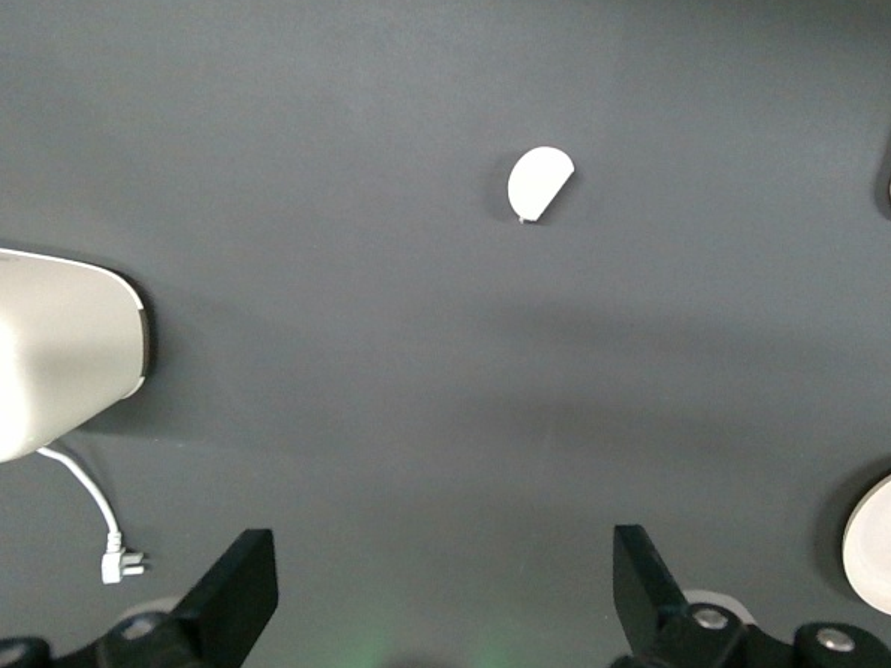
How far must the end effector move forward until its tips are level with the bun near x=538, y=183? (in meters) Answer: 0.345
